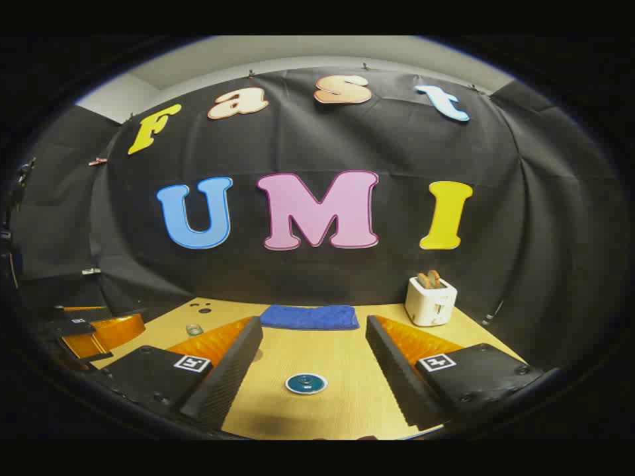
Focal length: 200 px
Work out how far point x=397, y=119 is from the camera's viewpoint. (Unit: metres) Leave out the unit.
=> 0.522
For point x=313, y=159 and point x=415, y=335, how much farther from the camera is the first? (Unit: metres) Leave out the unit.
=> 0.474
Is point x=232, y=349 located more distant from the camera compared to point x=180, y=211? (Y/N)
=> N.
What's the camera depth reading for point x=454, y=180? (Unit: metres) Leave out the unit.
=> 0.563
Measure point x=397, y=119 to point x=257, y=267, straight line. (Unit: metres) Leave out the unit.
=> 0.778
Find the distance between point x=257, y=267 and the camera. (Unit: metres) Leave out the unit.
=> 0.667
